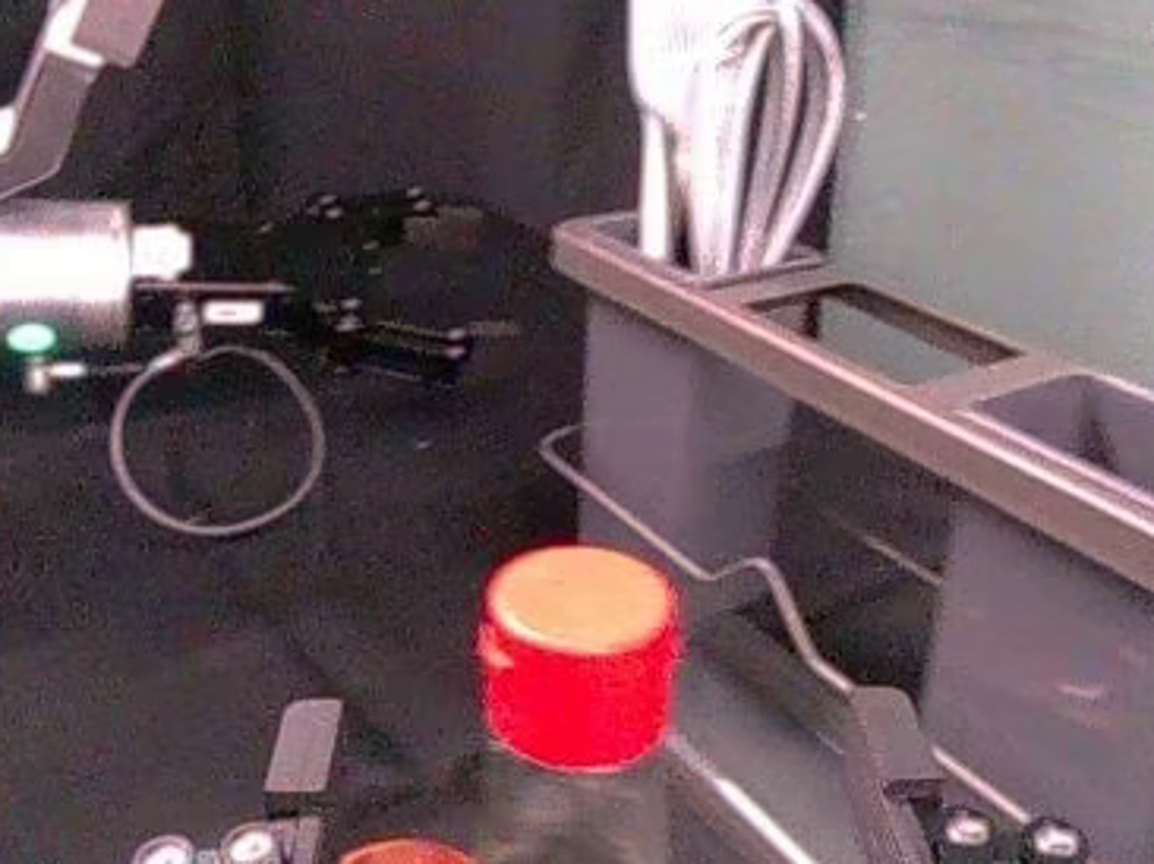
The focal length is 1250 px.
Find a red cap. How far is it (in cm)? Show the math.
Pixel: (581, 635)
Edge pixels: (580, 547), (580, 767)
Size in pixels = 767 − 547 = 220 px
True size ≈ 3.5 cm
Distance = focal length × true size / size in pixels = 1250 × 3.5 / 220 = 19.9 cm
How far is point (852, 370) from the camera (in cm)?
30.4
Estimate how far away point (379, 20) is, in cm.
95.0
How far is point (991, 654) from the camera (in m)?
0.29
